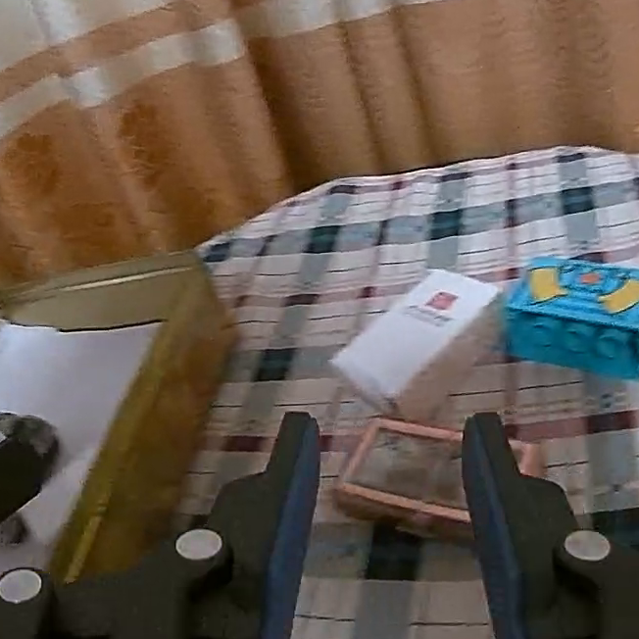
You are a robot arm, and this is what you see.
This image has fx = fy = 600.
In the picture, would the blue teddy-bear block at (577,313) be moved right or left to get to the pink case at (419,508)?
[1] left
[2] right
1
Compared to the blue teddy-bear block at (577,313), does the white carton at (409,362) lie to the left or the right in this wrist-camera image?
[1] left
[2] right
1
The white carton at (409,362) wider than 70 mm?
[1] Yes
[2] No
2
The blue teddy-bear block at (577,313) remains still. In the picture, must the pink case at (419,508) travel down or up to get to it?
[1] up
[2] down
1
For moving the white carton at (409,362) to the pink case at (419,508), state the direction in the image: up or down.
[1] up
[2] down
2
